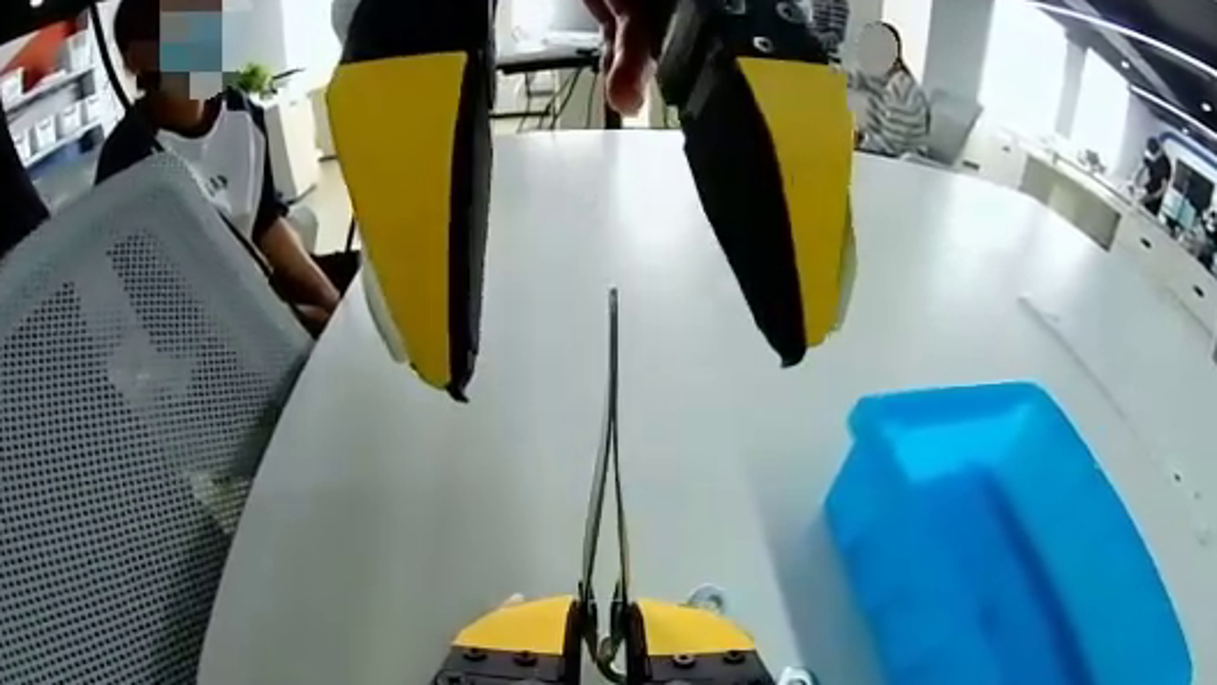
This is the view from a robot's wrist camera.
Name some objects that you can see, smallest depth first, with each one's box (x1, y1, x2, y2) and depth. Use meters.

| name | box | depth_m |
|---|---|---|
| metal nut | [685, 583, 726, 613] | 0.154 |
| green potted plant | [231, 62, 275, 100] | 2.208 |

